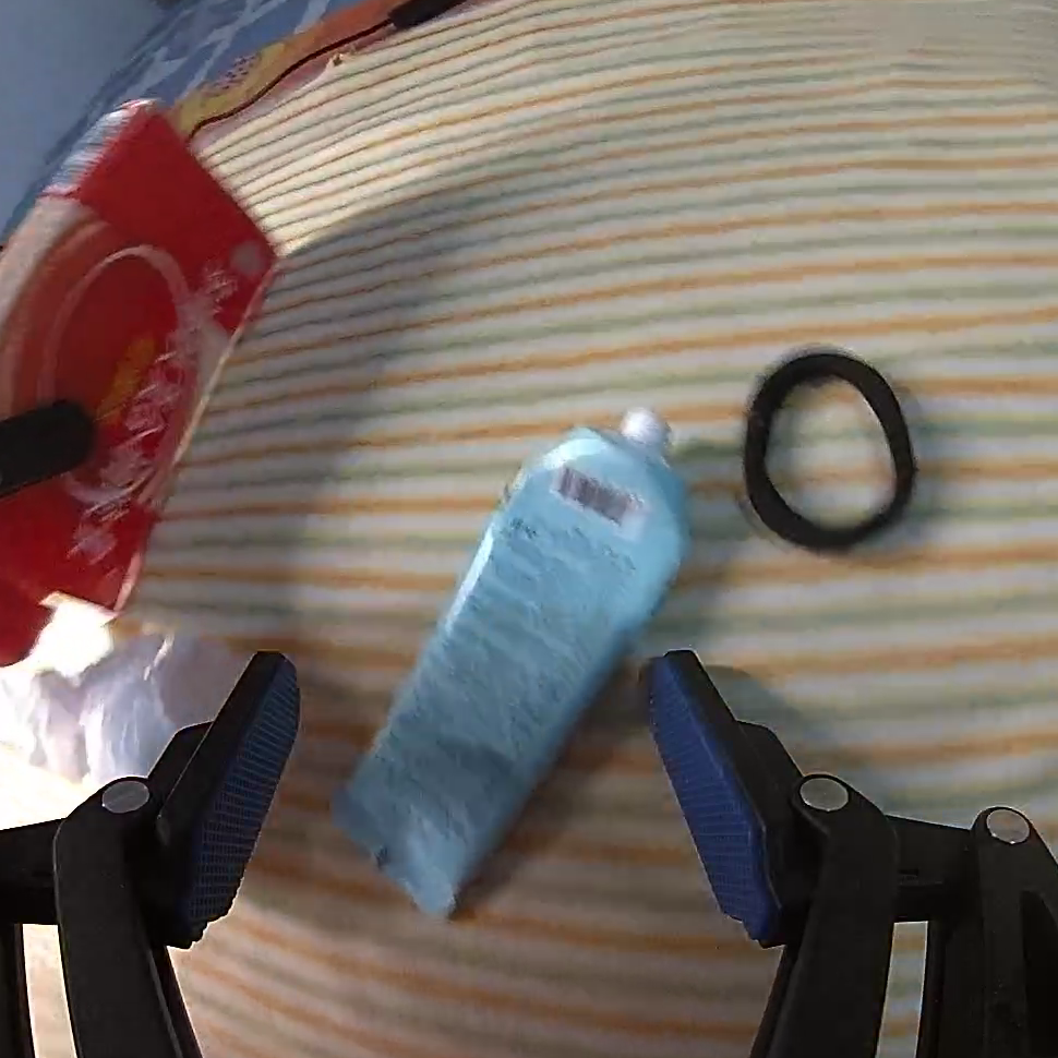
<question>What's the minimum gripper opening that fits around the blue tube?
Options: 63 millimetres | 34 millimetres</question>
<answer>34 millimetres</answer>
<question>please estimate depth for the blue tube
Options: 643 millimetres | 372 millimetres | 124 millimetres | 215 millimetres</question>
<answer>124 millimetres</answer>
